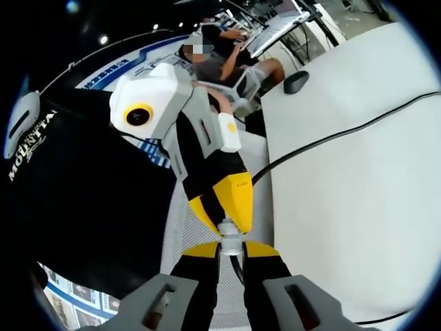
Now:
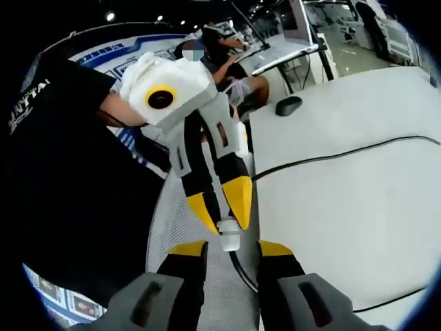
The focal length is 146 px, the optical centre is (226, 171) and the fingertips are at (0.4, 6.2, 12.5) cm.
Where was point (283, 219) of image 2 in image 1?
[300, 211]
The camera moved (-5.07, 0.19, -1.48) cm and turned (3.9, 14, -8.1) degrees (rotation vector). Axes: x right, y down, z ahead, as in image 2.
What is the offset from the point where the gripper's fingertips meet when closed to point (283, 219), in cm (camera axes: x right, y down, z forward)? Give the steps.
Match in image 1: (300, 211)
Lens distortion: noticeable, but triangulation still works here
Without the rotation = (300, 211) rotated by (-3.9, -14, 8.1) degrees = (254, 225)
Parallax in x = 254 − 283 = -29 px
Pixels from centre = 254 − 226 = 28 px
Depth = (focal length × move right − pixels from centre × move ahead) ÷ parallax = (146 × (-5.07) − 28 × (-1.48)) ÷ (-29) = (-740.22 − (-41.44)) ÷ (-29) = -698.78 ÷ (-29) = 24.1 cm
Right of the camera ≈ 10.3 cm
Down from the camera ≈ 8.8 cm
From the fingertips = (right, down, depth) − fingertips = (10.3, 8.8, 24.1) − (0.4, 6.2, 12.5) = (9.9, 2.6, 11.6) cm
Is that point where the fingertips would close? no
